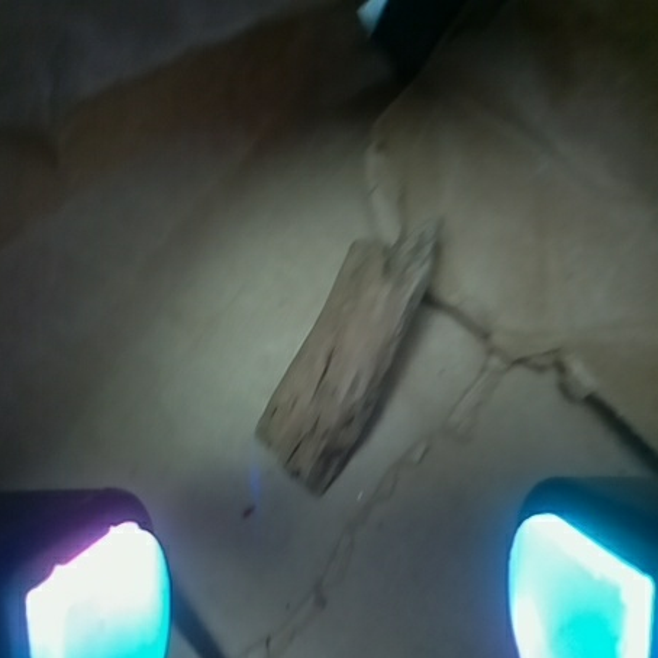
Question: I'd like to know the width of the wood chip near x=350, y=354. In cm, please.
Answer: My estimate is 2.0 cm.

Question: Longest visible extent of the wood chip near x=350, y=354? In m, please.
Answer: Somewhere around 0.062 m.

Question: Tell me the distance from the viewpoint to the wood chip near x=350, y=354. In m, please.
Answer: It's 0.105 m away.

